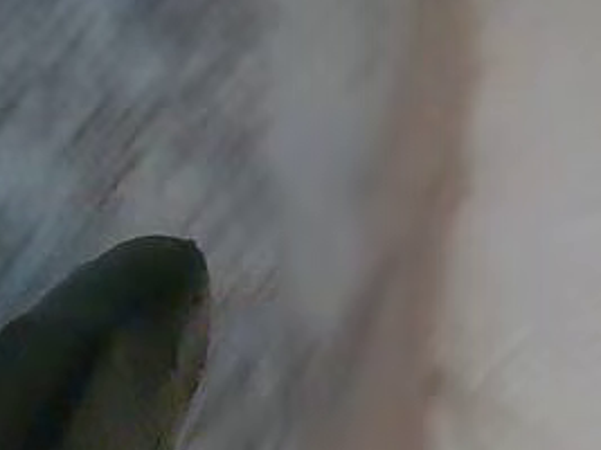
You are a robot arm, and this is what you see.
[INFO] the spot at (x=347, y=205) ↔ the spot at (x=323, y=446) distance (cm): 15
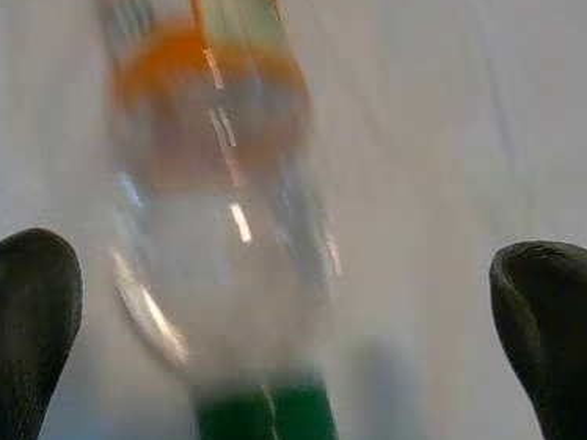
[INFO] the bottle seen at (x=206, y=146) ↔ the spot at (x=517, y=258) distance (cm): 10
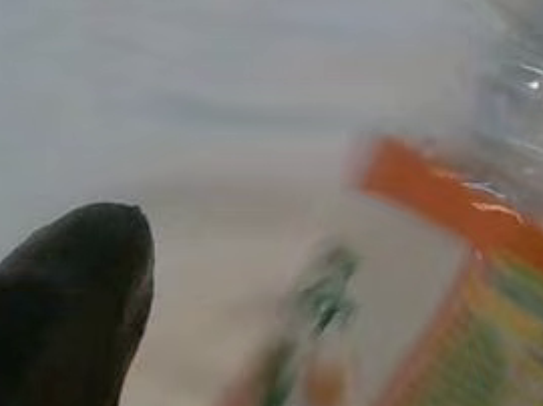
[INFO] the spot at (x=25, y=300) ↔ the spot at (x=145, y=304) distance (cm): 3
